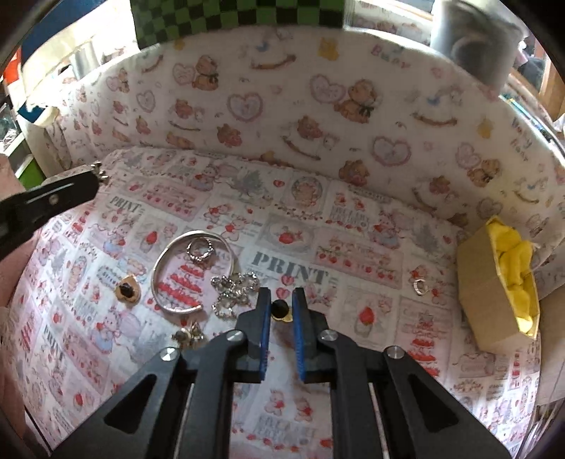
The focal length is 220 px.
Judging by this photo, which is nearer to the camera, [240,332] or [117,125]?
[240,332]

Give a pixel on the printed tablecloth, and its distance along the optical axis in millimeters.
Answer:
[353, 247], 159 millimeters

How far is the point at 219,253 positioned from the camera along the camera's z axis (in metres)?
0.155

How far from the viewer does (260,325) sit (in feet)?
0.282

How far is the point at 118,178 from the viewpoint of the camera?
20.3 centimetres

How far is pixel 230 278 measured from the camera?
0.144 m

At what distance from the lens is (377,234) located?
0.548 ft

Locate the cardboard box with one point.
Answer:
(494, 307)

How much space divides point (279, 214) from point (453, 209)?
0.178 metres

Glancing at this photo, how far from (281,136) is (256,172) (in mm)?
43

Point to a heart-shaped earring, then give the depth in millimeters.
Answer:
(127, 288), 129 millimeters

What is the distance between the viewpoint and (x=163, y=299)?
0.132m

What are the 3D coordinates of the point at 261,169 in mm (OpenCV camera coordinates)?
(-19, -67, 205)

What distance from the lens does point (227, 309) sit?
0.133m

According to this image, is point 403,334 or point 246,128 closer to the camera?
point 403,334

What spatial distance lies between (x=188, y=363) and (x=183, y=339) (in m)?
0.066

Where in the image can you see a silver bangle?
(166,261)

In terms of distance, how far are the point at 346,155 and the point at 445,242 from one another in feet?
0.416

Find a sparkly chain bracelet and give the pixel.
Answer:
[233, 290]

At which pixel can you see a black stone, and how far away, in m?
(281, 309), 0.123 m

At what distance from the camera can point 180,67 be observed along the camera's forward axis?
5.41 inches

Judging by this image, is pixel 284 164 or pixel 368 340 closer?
pixel 368 340

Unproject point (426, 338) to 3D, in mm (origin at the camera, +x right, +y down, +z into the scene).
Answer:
(104, 71, 117)
